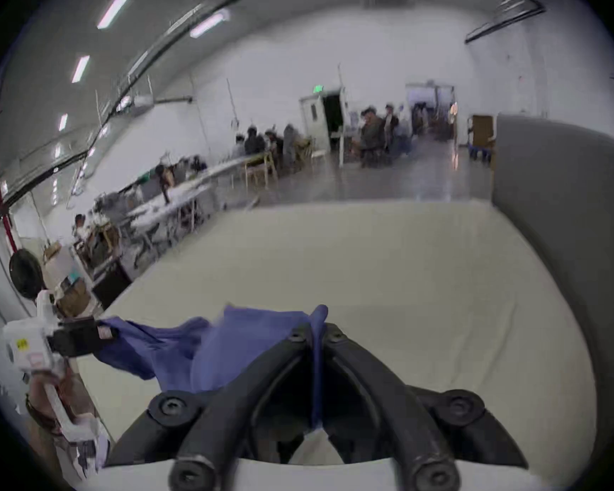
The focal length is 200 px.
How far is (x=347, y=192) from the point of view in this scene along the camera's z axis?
2824 mm

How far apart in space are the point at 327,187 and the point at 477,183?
2.554 meters

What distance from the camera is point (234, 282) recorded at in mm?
749

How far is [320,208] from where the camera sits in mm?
1186

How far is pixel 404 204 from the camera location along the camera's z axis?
100.3 cm

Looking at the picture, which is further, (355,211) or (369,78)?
(369,78)

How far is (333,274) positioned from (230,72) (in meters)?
8.604

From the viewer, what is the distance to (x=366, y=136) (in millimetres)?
3450

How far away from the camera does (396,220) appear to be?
34.83 inches

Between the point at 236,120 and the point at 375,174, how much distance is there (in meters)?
6.074

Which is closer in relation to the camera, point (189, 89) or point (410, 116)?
point (410, 116)

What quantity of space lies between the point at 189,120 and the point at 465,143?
35.951 ft

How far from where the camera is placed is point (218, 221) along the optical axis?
1389 mm

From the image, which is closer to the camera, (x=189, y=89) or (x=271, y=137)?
(x=271, y=137)

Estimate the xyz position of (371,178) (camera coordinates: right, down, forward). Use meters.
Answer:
(1.122, -1.168, 3.263)

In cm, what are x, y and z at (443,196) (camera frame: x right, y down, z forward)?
(177.6, -62.4, 218.7)

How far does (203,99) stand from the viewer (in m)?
6.152

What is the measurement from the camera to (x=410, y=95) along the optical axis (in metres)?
4.521

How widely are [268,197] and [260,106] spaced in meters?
4.999

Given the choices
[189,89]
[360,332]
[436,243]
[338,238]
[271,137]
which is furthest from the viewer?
[189,89]

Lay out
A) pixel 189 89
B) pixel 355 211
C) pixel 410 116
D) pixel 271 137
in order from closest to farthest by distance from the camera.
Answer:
pixel 355 211 → pixel 271 137 → pixel 410 116 → pixel 189 89

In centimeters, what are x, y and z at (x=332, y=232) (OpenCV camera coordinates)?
(11.8, -5.7, 91.0)

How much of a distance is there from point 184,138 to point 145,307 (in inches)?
385.70
